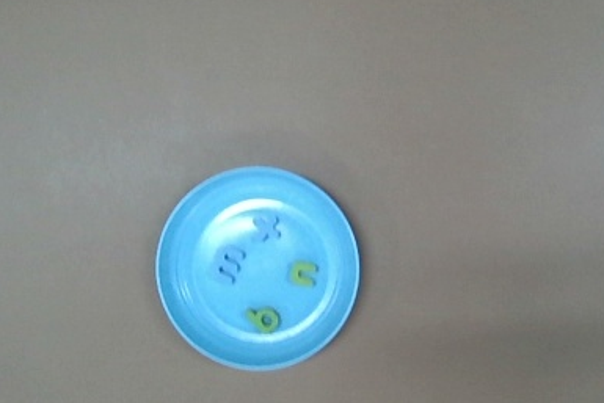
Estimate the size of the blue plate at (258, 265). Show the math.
Physical size ≈ 20.0 cm
Edge pixels: (257, 167), (257, 369)
Size in the image = 369 - 167 = 202 px
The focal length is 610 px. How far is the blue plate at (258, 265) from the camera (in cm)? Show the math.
Distance from the camera = focal length · physical size / size in the image = 610 · 20.0 / 202 = 60.4 cm
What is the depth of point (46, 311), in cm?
62.0
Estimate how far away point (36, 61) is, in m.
0.61
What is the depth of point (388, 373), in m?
0.63
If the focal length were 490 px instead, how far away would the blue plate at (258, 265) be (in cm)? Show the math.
Distance from the camera = focal length · physical size / size in the image = 490 · 20.0 / 202 = 48.5 cm
